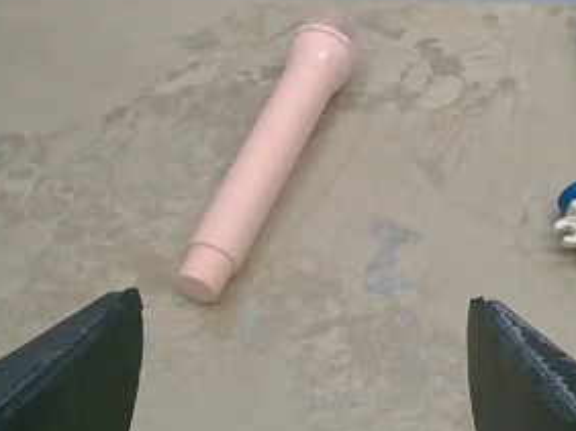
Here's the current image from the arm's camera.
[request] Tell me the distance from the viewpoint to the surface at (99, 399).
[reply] The depth is 125 mm.
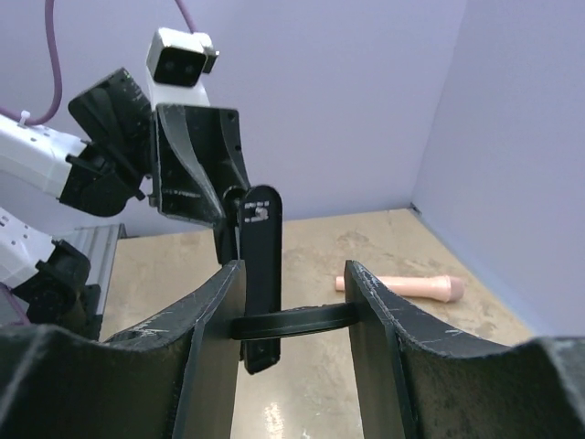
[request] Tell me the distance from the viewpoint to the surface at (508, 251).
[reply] The depth is 696 mm.
